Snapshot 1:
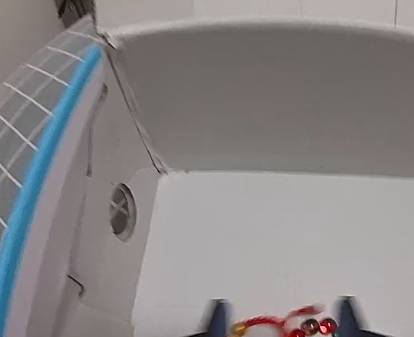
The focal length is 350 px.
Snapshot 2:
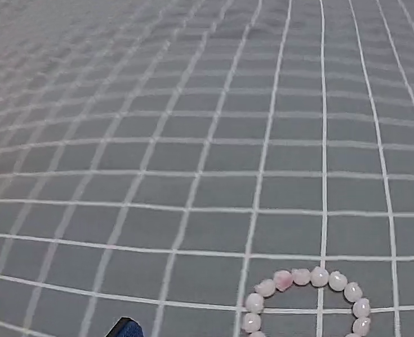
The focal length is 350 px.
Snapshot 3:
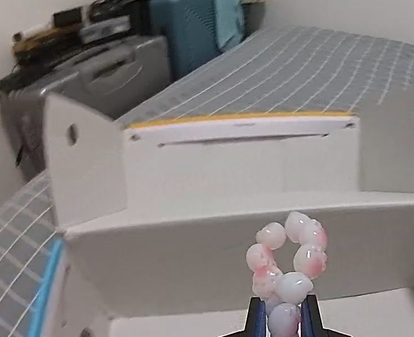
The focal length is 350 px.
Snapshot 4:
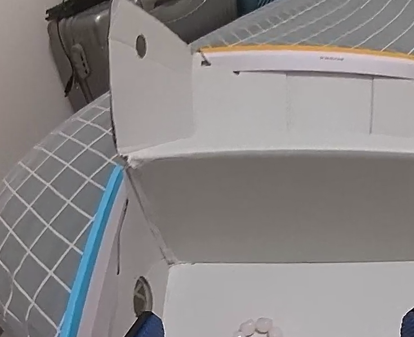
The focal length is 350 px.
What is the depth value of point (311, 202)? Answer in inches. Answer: 9.0 in
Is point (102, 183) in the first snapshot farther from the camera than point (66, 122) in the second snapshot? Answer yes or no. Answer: No
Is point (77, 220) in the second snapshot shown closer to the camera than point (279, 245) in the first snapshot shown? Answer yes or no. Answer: No
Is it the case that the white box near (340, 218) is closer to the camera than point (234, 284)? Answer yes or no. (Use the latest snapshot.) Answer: Yes
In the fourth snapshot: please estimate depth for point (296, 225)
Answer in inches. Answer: 9.6 in
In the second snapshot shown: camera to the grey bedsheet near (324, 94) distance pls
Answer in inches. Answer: 13.2 in
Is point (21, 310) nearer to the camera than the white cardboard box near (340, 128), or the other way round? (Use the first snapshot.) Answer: Point (21, 310)
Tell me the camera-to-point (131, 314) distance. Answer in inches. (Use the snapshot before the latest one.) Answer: 12.6 in
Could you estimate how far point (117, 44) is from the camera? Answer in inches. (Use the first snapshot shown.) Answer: 6.8 in
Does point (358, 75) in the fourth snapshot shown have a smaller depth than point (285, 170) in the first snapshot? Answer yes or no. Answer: No
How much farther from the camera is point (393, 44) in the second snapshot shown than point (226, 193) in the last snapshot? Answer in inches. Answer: 6.7 in
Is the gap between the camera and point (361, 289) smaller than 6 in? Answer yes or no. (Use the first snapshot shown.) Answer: No
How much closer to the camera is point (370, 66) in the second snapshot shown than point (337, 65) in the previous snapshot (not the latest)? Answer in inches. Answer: 22.6 in
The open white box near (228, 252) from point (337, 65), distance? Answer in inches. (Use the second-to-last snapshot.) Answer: 33.2 in
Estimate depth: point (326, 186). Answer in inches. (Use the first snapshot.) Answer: 9.1 in
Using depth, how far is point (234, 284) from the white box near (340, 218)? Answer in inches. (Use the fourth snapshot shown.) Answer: 4.1 in
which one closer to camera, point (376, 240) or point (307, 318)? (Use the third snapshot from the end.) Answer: Point (307, 318)
